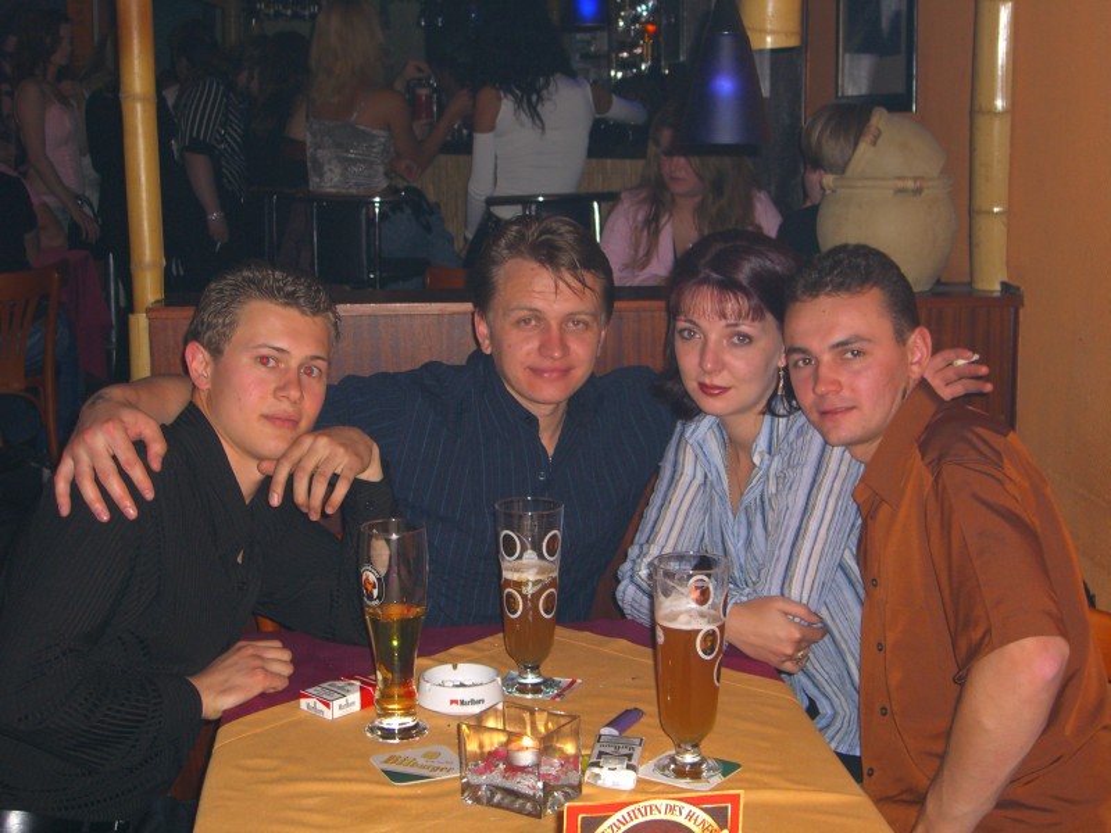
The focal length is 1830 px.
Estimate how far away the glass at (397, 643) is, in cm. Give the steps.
Opposite edges: (394, 517), (392, 742)
Actual size: about 25.7 cm
Size in the image = sqrt((394 - 392)^2 + (742 - 517)^2) = 225 px
Depth = focal length * actual size / size in the image = 1830 * 25.7 / 225 = 209.0 cm
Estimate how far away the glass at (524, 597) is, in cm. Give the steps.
Opposite edges: (528, 496), (528, 697)
Actual size: about 24.8 cm
Size in the image = 697 - 496 = 201 px
Depth = focal length * actual size / size in the image = 1830 * 24.8 / 201 = 225.8 cm
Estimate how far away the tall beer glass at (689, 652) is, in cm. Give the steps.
Opposite edges: (689, 552), (689, 781)
Actual size: about 24.8 cm
Size in the image = 781 - 552 = 229 px
Depth = focal length * actual size / size in the image = 1830 * 24.8 / 229 = 198.2 cm
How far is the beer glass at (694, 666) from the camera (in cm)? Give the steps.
Opposite edges: (688, 552), (688, 779)
Actual size: about 24.6 cm
Size in the image = 779 - 552 = 227 px
Depth = focal length * actual size / size in the image = 1830 * 24.6 / 227 = 198.3 cm
